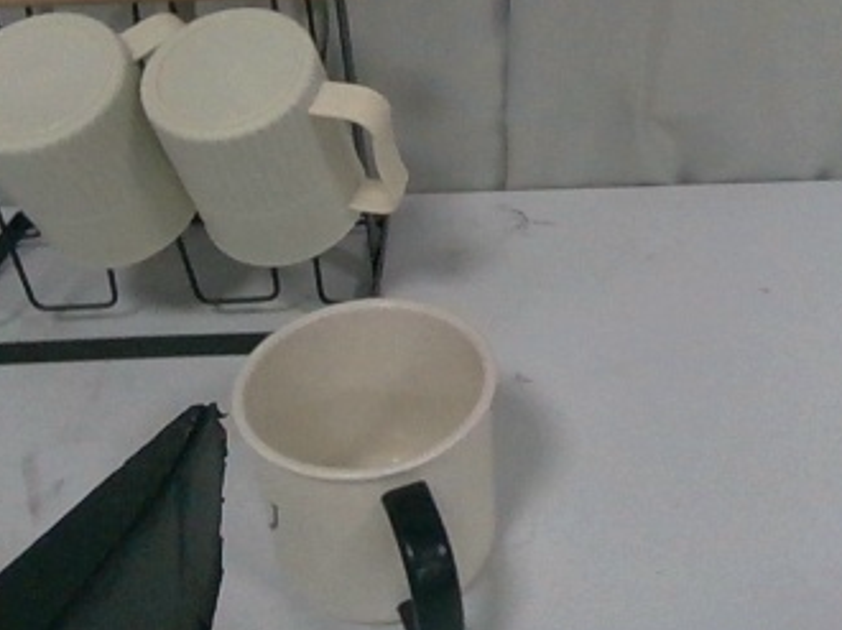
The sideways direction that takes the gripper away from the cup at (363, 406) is right.
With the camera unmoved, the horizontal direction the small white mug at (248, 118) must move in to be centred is right.
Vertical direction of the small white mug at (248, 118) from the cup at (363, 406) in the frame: up
